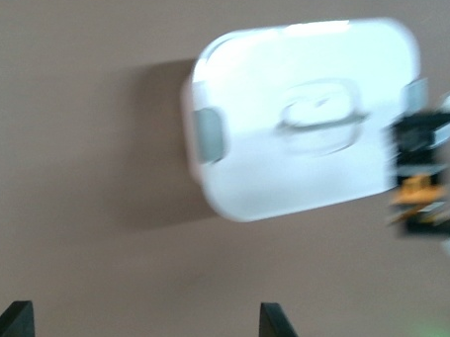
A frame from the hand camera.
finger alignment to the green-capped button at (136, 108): Not in this picture
